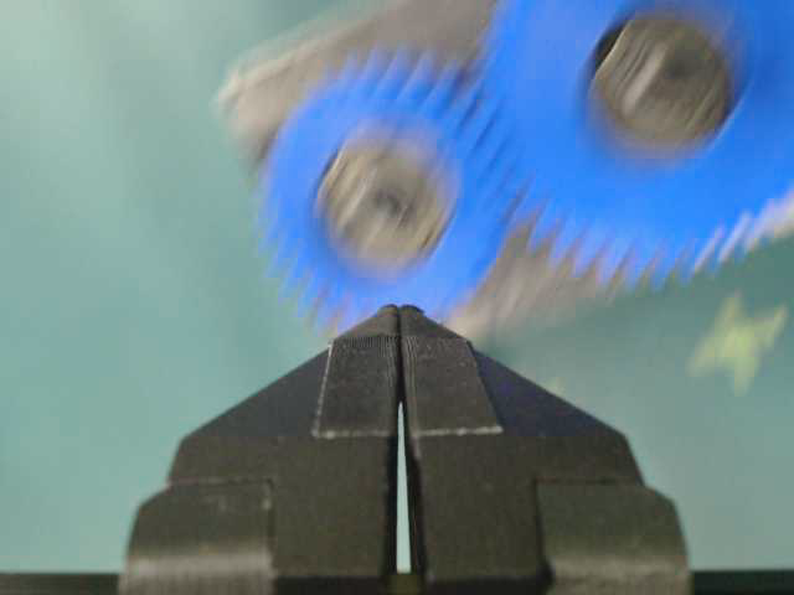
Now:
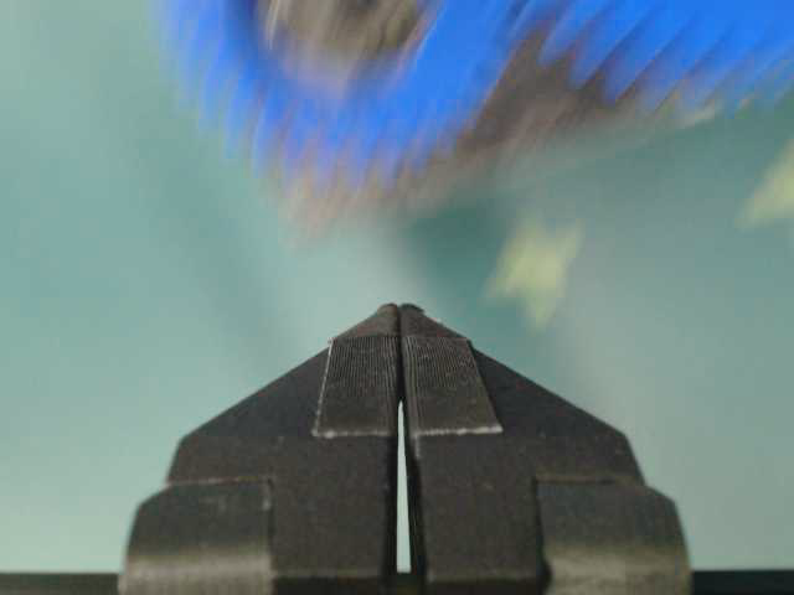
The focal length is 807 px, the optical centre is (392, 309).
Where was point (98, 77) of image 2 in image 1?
[187, 274]
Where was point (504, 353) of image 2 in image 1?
hidden
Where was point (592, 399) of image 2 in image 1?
hidden
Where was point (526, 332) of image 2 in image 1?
hidden
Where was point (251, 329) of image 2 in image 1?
hidden
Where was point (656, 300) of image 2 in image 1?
hidden
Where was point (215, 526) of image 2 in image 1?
on the gripper
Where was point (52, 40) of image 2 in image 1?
[155, 247]
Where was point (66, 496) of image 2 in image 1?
out of view
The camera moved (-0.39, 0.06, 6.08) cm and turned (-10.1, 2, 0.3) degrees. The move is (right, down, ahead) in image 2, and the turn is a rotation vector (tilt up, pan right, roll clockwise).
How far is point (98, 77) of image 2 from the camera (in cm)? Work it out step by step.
Match in image 1: (187, 274)
Lens distortion: small
Corrected for the turn = (187, 274) rotated by (10.1, -2, -0.3) degrees = (151, 129)
Disparity in x = 151 − 98 = 53 px
Pixels from centre = 151 − 392 = -241 px
Depth = (focal length × move right − pixels from centre × move ahead) / disparity = (807 × (-0.39) − (-241) × 6.08) / 53 = (-314.73 − (-1465.28)) / 53 = 1150.55 / 53 = 21.7 cm
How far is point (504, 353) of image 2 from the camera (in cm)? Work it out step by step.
Match in image 1: hidden, so can't triangulate
Depth by eye ≈ 23.2 cm
